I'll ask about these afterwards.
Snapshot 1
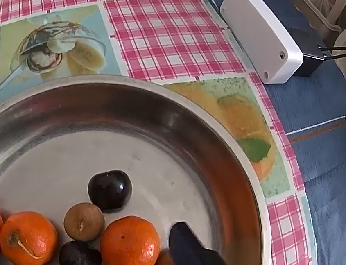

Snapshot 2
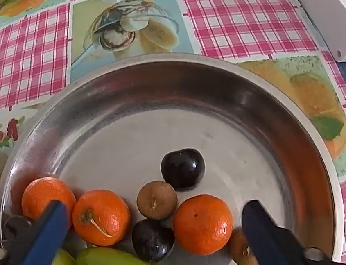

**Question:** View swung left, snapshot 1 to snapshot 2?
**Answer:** yes

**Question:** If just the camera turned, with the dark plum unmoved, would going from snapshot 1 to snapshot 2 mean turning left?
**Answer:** yes

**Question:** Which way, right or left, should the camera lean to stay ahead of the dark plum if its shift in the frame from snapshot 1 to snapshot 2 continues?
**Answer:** right

